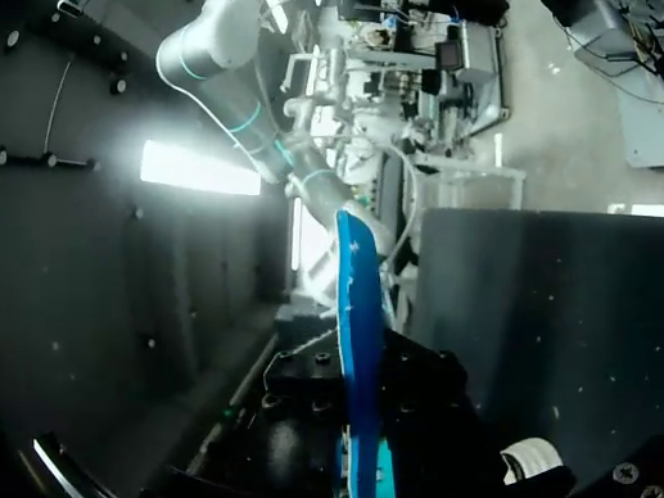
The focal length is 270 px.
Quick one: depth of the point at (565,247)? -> 0.16 m.
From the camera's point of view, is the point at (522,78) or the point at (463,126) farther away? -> The point at (463,126).
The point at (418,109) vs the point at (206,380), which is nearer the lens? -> The point at (418,109).
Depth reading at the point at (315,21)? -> 3.98 m.
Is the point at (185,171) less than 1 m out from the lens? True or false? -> False.
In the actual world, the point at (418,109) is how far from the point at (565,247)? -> 3.08 m.
